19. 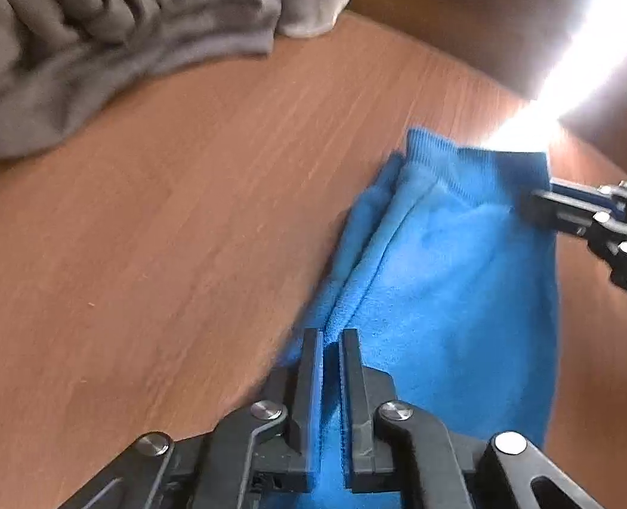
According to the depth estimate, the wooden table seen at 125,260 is 5.9 inches from the camera.
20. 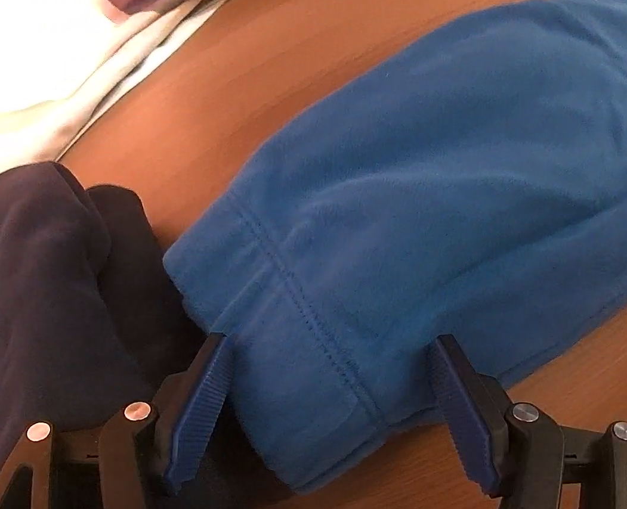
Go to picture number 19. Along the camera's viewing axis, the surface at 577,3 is 7.2 inches out.
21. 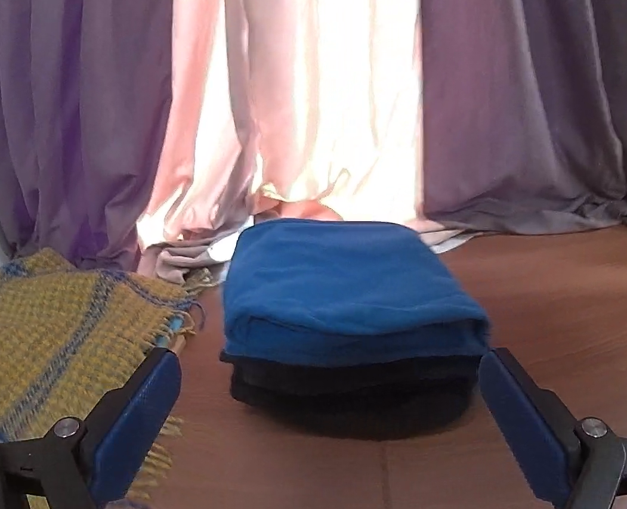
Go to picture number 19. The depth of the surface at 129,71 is 7.2 inches.
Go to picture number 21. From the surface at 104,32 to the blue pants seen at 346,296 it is 21.8 inches.
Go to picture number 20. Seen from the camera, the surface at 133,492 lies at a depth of 1.9 inches.
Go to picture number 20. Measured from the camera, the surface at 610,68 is 4.7 inches away.
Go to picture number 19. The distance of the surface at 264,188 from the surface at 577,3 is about 11.2 inches.
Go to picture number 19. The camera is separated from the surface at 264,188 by 7.1 inches.
